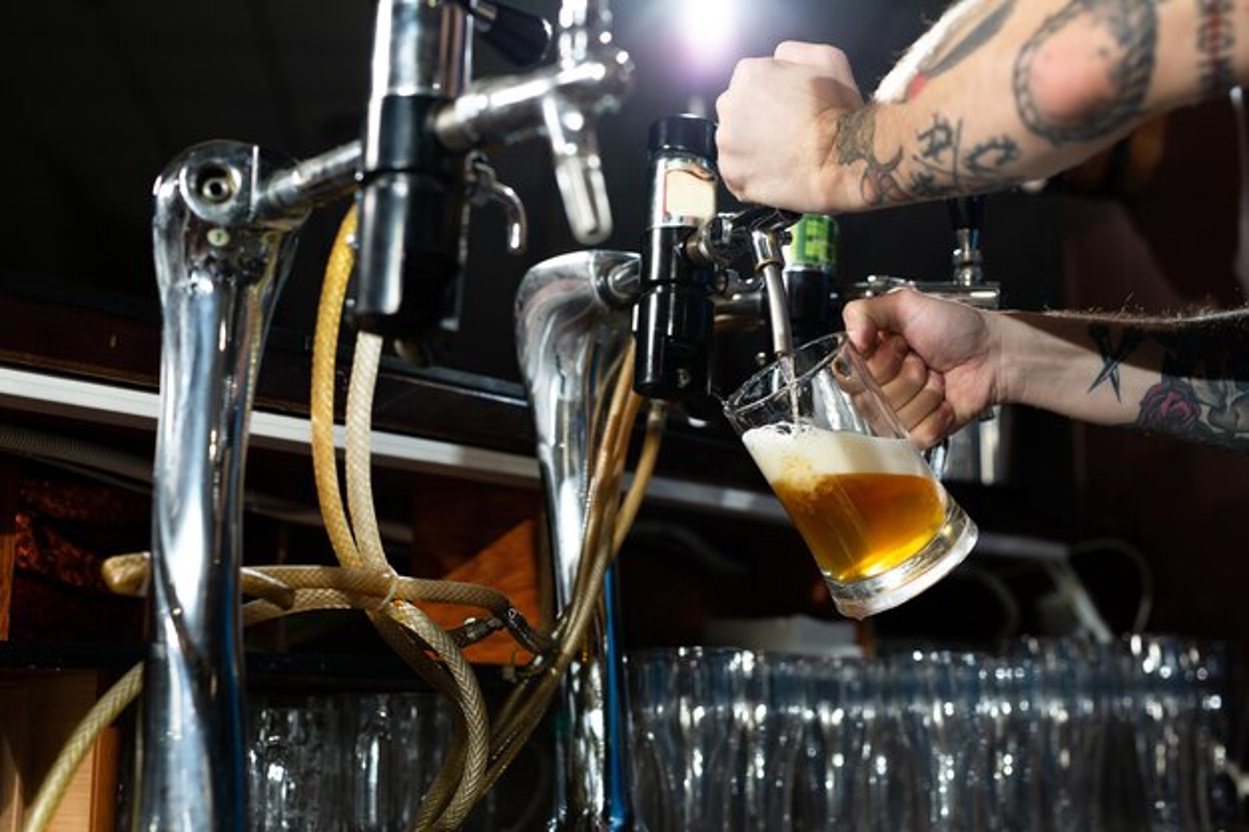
- the beer glass mug @ (850, 477) depth: 1.3 m.
